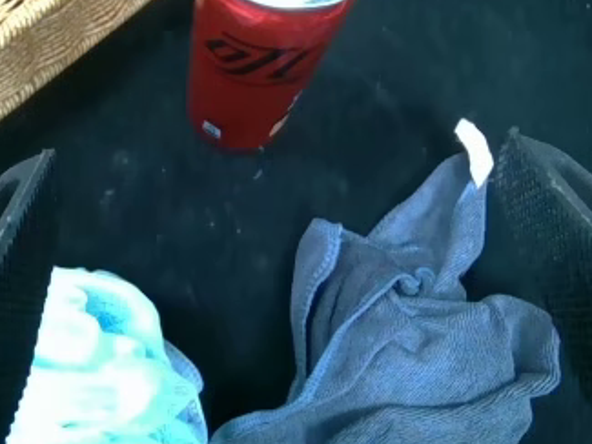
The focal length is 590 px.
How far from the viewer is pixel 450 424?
0.899 ft

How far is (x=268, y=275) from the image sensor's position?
0.311m

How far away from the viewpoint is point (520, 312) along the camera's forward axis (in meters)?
0.304

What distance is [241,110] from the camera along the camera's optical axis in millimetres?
263

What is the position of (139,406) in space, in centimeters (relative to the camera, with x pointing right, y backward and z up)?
(-5.4, -20.0, -6.3)

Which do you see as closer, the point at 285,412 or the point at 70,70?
the point at 285,412

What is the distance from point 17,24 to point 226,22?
10.8 cm

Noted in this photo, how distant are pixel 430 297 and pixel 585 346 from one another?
0.192 meters

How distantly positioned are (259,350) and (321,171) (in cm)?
10.1

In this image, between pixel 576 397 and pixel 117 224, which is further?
pixel 576 397

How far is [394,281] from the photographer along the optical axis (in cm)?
28.1

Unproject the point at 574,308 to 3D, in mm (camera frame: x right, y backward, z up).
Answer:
(45, -102, -14)

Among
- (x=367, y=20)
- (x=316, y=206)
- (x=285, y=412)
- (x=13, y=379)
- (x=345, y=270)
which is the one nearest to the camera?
(x=13, y=379)

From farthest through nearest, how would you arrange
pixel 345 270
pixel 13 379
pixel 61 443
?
pixel 345 270 > pixel 61 443 > pixel 13 379

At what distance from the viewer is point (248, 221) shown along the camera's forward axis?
1.029 feet

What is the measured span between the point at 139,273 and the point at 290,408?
0.100 metres

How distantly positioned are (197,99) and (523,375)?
0.198 meters

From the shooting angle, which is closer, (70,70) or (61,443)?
(61,443)

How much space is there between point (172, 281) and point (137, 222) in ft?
0.115

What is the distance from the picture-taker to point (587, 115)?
0.376 metres

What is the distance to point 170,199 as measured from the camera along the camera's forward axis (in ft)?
1.005

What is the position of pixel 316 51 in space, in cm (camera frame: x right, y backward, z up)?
(0.7, -21.9, 6.4)

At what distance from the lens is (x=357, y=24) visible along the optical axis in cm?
35.1
